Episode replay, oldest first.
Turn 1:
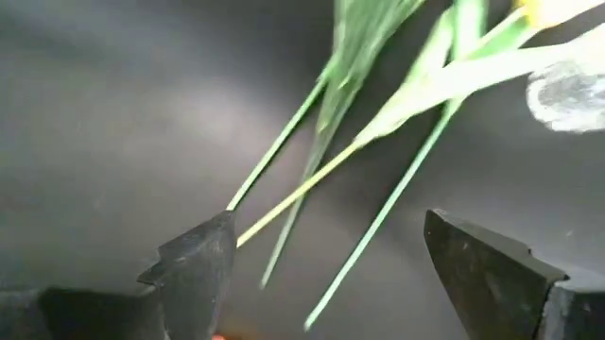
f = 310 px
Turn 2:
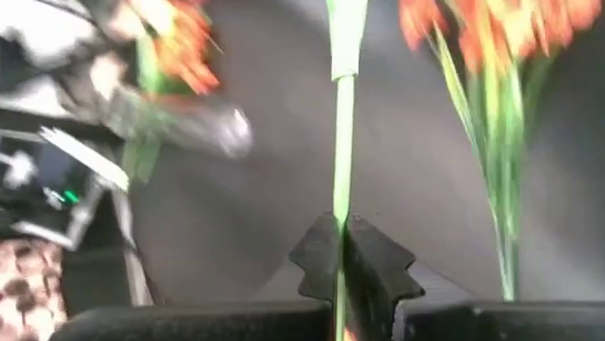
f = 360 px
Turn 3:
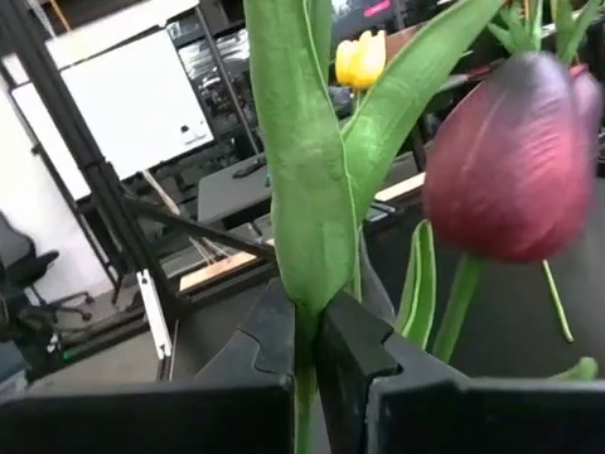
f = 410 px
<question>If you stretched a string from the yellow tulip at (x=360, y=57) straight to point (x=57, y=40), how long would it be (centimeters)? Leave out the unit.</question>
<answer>351.5</answer>
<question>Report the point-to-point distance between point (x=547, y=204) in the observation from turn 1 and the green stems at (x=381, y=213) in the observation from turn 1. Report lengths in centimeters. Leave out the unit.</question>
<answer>10.3</answer>
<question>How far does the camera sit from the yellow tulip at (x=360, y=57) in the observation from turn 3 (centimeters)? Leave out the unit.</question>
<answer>37.4</answer>
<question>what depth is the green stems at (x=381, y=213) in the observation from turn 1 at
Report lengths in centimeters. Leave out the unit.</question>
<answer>20.9</answer>
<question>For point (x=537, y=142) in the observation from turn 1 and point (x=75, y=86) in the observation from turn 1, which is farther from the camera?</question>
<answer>point (x=75, y=86) in the observation from turn 1</answer>
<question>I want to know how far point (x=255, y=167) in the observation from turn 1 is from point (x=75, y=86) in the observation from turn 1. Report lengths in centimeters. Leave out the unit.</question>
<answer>16.6</answer>
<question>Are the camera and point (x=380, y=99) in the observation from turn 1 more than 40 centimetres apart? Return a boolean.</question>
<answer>False</answer>
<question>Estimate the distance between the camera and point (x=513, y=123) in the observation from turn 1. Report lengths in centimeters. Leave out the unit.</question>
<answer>19.4</answer>
